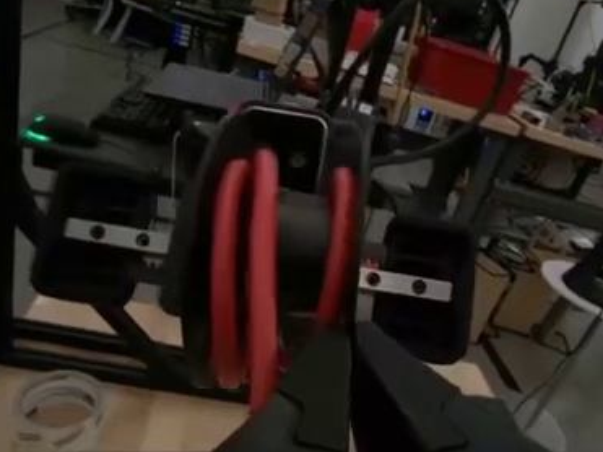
the spot at (57, 0) or the spot at (267, 7) farther away: the spot at (57, 0)
real distance the spot at (361, 363) to the spot at (529, 153): 2839 millimeters
the spot at (18, 26) or the spot at (431, 259) farther away: the spot at (18, 26)
the spot at (361, 363) range from camera: 85 millimeters
the spot at (361, 350) camera range: 89 millimeters
the spot at (57, 0) to the spot at (18, 26) straight line: 5568 millimeters
the spot at (529, 153) camera distance: 2664 millimeters
